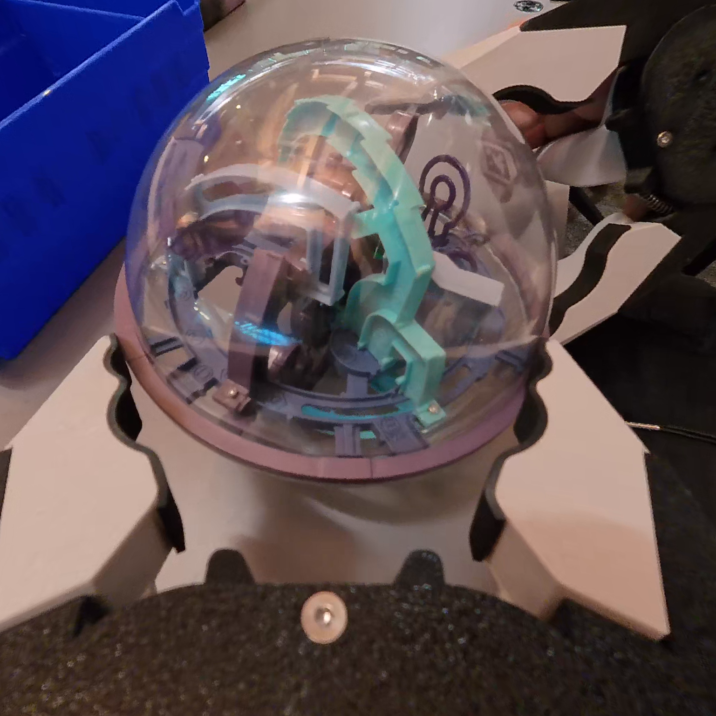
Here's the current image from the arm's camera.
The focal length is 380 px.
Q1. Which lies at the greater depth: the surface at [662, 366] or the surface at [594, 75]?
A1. surface at [662, 366]

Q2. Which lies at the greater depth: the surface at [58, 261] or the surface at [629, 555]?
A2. surface at [58, 261]

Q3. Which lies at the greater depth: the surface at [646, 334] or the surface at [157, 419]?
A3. surface at [646, 334]

